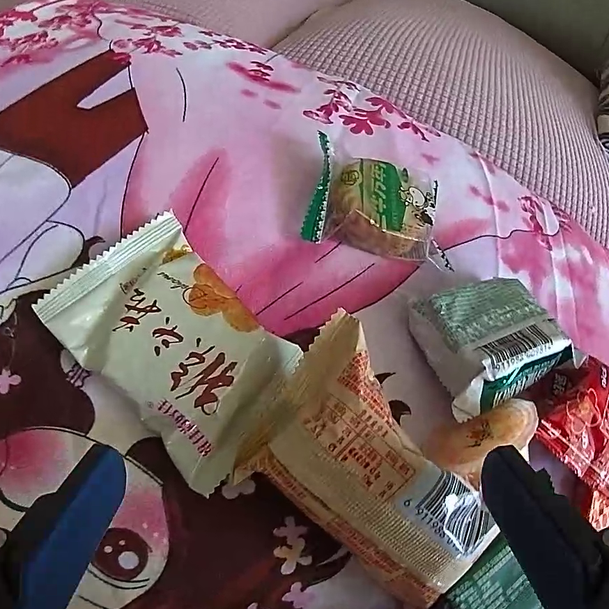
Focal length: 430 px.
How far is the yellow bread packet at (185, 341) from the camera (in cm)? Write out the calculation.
True size ≈ 5.1 cm
Edges: (126, 395), (236, 296)
Size in pixels = √((236 − 126)² + (395 − 296)²) = 148 px
Depth = focal length × true size / size in pixels = 430 × 5.1 / 148 = 14.8 cm
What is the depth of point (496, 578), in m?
0.12
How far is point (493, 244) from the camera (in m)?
0.23
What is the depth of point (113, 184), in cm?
16.8
